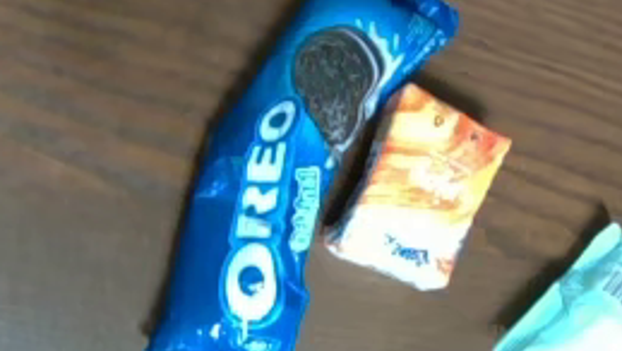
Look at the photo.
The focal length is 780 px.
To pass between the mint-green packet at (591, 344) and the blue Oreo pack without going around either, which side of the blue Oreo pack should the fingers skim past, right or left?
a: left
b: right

b

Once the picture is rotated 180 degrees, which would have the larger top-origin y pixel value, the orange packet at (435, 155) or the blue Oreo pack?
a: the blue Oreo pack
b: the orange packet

a

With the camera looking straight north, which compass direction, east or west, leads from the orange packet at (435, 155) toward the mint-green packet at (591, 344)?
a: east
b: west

a

